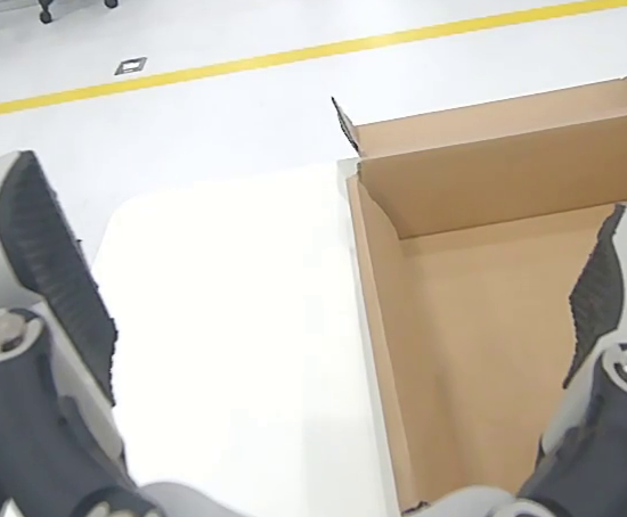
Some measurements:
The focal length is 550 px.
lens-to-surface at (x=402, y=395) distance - 258 mm
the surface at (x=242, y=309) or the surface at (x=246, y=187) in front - The surface at (x=242, y=309)
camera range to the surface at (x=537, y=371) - 318 mm
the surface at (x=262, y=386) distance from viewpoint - 361 mm
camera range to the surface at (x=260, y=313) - 397 mm
